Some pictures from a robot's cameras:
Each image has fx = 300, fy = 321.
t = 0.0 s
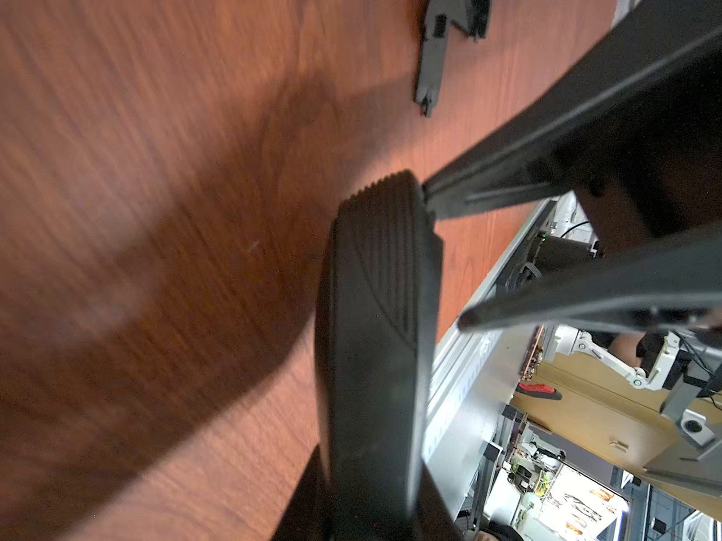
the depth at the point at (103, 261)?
0.065 m
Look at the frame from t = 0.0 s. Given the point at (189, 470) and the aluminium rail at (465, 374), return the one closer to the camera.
The point at (189, 470)
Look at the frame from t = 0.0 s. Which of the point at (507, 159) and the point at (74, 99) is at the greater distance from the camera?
The point at (507, 159)
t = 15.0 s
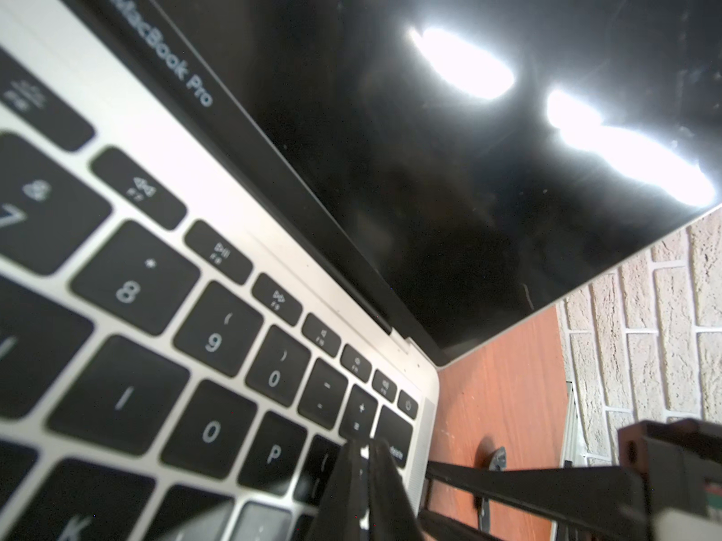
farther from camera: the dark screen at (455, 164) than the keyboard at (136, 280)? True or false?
True
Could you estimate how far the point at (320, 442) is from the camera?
0.097 m
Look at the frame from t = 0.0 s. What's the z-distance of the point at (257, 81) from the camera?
0.078 m
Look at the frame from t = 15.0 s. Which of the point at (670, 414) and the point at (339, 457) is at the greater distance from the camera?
The point at (670, 414)
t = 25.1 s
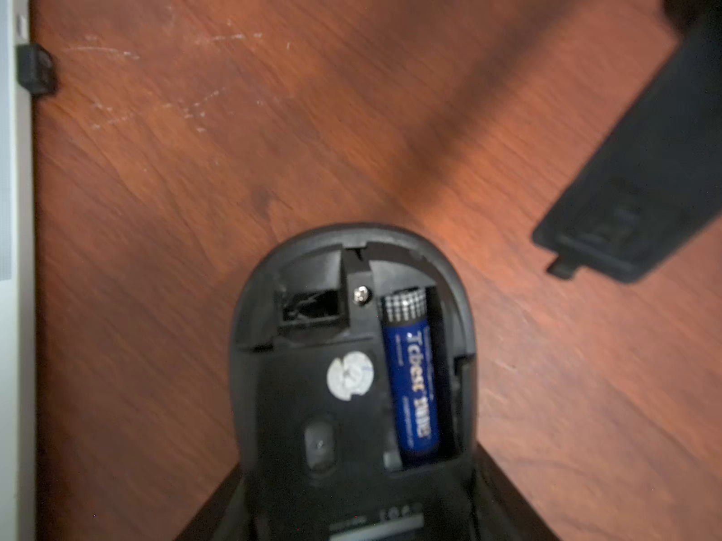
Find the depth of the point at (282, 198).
0.107 m
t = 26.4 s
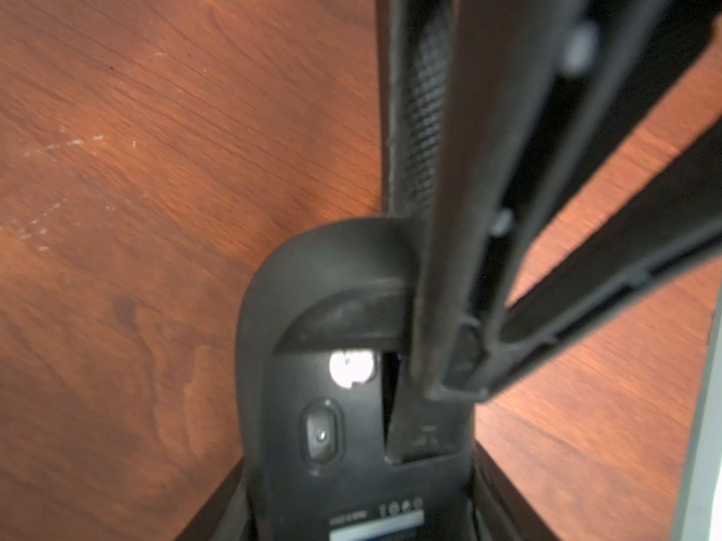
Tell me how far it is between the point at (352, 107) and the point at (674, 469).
0.183 m
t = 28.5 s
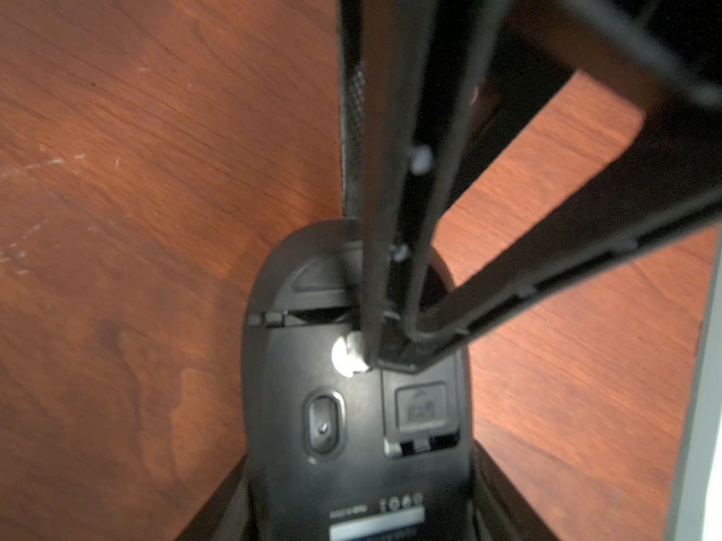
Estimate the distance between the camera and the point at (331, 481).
0.065 m
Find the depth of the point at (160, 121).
0.115 m
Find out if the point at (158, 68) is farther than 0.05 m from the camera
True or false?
True
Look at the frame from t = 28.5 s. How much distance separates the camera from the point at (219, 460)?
0.095 m
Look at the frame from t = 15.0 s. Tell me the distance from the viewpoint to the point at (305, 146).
0.086 m
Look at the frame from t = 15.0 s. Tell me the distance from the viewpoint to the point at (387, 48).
0.074 m
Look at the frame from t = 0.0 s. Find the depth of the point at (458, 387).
0.308 m
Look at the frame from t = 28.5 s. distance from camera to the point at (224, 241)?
0.109 m
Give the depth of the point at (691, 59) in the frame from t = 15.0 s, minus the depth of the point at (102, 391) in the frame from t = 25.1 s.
-0.020 m
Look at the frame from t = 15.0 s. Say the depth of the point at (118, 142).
0.065 m
